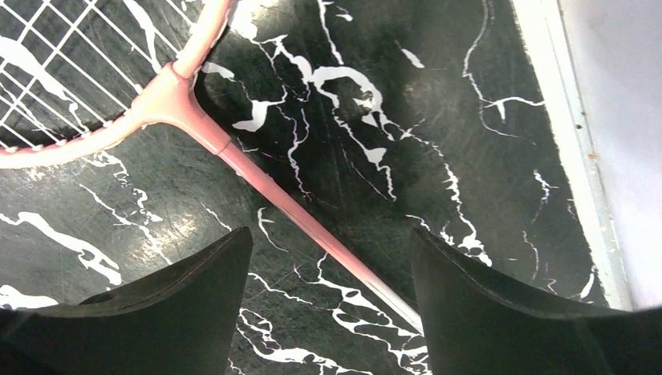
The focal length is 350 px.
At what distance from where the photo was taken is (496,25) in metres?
0.118

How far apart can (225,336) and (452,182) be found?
0.108 m

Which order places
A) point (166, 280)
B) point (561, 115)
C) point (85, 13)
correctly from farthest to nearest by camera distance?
point (561, 115)
point (85, 13)
point (166, 280)

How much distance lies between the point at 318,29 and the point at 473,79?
0.195 ft

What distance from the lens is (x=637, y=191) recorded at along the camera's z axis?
15.3 cm

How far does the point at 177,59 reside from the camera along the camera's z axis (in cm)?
11.6

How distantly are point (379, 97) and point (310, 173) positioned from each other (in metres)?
0.042

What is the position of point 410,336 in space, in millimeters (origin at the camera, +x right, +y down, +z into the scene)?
(48, 90, 207)

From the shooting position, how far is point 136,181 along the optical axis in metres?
0.143

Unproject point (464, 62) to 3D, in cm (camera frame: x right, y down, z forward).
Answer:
(4.8, -4.5, 12.4)

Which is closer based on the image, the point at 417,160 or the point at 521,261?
the point at 417,160

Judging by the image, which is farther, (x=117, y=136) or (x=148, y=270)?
(x=148, y=270)

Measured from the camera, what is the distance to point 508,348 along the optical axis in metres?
0.064

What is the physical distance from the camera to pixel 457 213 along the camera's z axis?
6.29 inches

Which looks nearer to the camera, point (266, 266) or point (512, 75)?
point (512, 75)

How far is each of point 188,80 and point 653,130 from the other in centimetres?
17.4

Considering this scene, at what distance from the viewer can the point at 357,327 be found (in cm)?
19.9

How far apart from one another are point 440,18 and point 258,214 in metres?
0.105

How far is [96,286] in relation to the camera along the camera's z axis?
0.566 ft

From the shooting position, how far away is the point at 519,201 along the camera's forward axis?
0.517 ft

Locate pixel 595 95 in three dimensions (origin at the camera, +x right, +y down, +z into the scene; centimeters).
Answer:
(10.2, -3.5, 13.1)

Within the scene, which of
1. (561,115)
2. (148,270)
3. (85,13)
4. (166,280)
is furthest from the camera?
(148,270)

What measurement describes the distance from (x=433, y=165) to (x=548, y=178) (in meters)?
0.054
